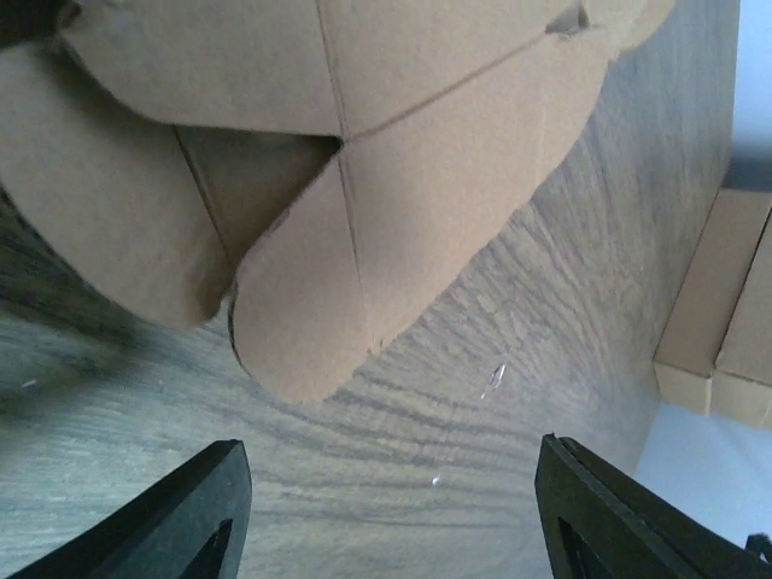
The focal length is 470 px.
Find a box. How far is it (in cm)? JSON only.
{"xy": [692, 337], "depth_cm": 56.9}
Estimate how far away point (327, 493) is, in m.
0.163
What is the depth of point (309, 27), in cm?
8.5
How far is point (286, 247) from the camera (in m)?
0.086
